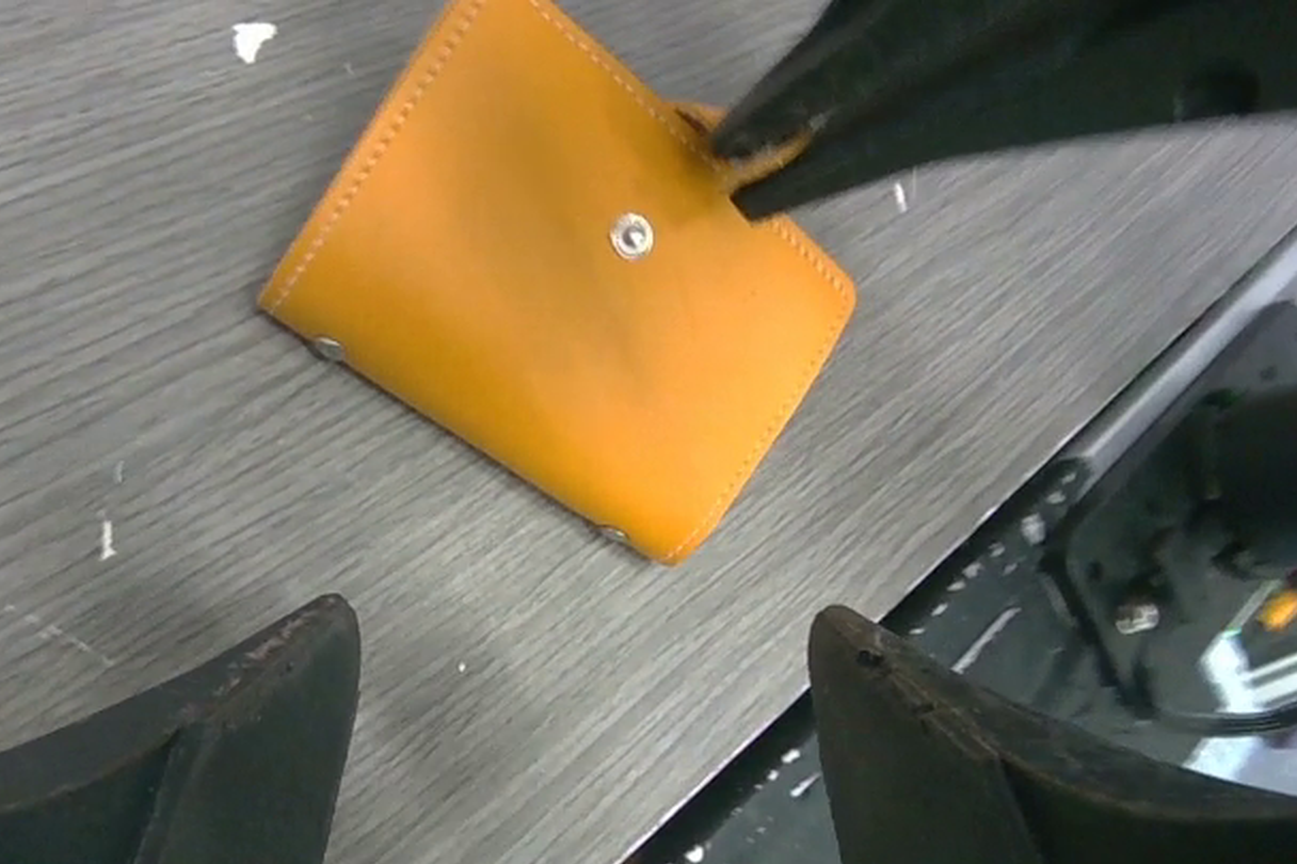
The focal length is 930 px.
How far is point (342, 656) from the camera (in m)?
0.141
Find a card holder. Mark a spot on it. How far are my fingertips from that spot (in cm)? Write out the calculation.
Where the fingertips would meet: at (581, 629), depth ≈ 14.9 cm
Card holder: at (532, 272), depth ≈ 17.7 cm
Forward = object depth - fingertip depth = 17.7 - 14.9 = 2.8 cm
Right of the fingertips ≈ -1.0 cm
Down from the fingertips ≈ -6.5 cm
Straight-line distance = √(forward² + right² + down²) = √(2.8² + (-1.0)² + (-6.5)²) = 7.1 cm
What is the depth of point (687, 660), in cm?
22.0
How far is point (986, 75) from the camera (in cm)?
13.1
